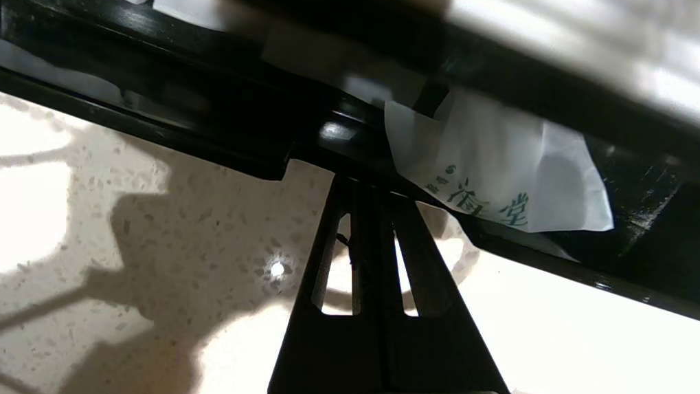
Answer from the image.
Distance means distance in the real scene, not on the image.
Calculate the distance from the spot at <522, 65> to the spot at <494, 16>.
0.9 cm

Estimate depth: the spot at <173, 348>.
18.2 cm

depth from camera for the spot at <147, 384>
19.0 cm

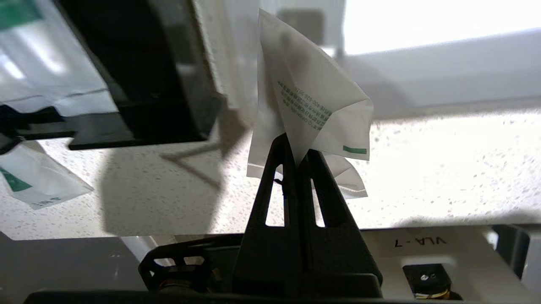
Calculate the distance from the spot at <397, 263> to the spot at <428, 242>.
5.4 cm

Estimate depth: the spot at <442, 84>.
19.1 cm

depth from camera for the spot at <397, 263>
32.5 cm

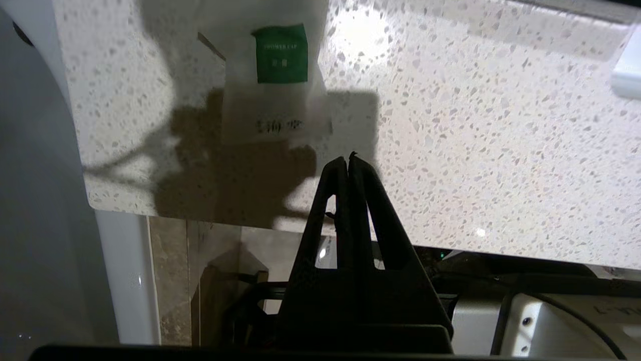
Calculate the distance from the spot at <387, 106> to the spot at <567, 270>.
34.3 cm

Estimate depth: the spot at <198, 84>.
19.1 cm

depth from camera for the spot at <135, 237>
56.1 cm

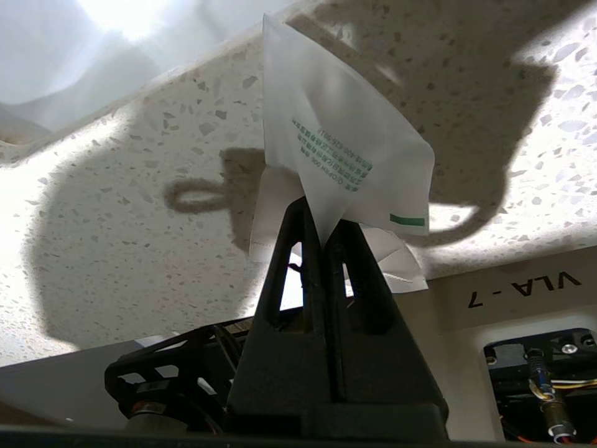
Calculate the distance from the spot at <0, 121> to the spot at <40, 155>.
2.1 cm

Estimate depth: the spot at <202, 258>.
18.2 cm

depth from camera for the spot at <33, 280>
20.1 cm

